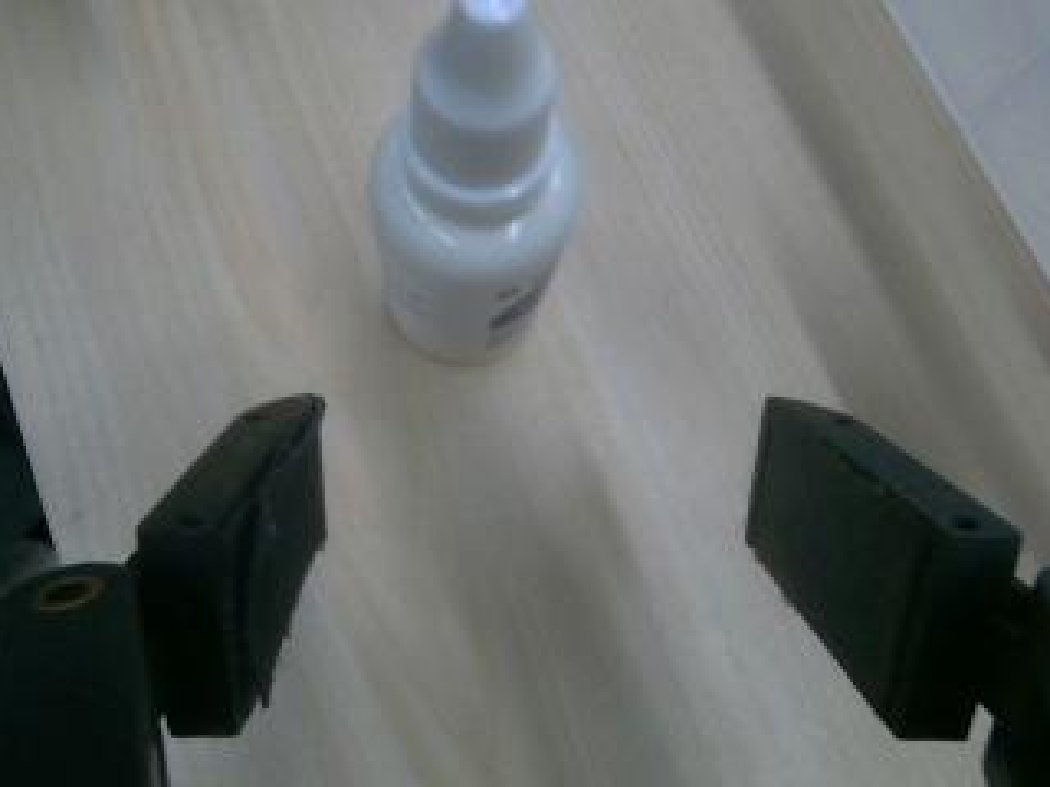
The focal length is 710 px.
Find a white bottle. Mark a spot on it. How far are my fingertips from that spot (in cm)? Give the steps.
Where the fingertips would meet: pixel (527, 448), depth ~ 11.2 cm
White bottle: pixel (474, 172), depth ~ 9.0 cm
Forward = object depth - fingertip depth = 9.0 - 11.2 = -2.2 cm
Right of the fingertips ~ -0.8 cm
Down from the fingertips ~ -3.7 cm
Total distance = sqrt(forward**2 + right**2 + down**2) = sqrt((-2.2)**2 + (-0.8)**2 + (-3.7)**2) = 4.4 cm
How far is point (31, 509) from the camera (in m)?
0.193
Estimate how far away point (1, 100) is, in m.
0.154
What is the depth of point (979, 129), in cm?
16.4
